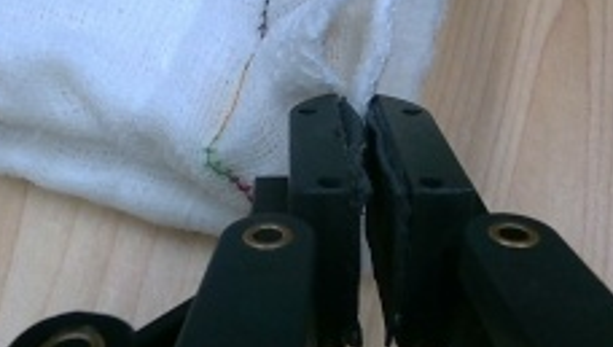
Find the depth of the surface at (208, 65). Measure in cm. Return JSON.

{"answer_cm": 12.2}

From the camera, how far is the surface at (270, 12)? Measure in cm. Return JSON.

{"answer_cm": 12.4}

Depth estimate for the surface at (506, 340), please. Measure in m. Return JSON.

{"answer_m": 0.063}

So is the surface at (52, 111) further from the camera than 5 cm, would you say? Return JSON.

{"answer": true}

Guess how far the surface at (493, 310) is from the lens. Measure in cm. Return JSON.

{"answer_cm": 6.6}

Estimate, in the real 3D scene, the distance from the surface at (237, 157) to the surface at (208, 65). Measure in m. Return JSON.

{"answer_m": 0.026}

